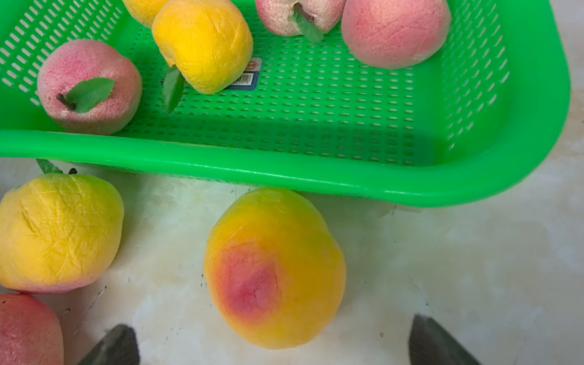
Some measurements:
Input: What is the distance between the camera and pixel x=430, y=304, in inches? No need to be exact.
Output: Pixel x=430, y=304 sits about 9 in away.
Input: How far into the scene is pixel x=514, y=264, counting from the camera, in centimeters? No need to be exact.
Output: Depth: 22 cm.
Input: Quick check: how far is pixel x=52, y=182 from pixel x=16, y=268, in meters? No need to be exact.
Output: Just about 0.05 m.
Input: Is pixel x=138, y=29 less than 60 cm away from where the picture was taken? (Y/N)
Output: Y
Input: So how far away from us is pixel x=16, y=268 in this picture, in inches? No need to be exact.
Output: Estimated at 8 in.
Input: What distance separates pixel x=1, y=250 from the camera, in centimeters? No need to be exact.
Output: Its depth is about 20 cm.
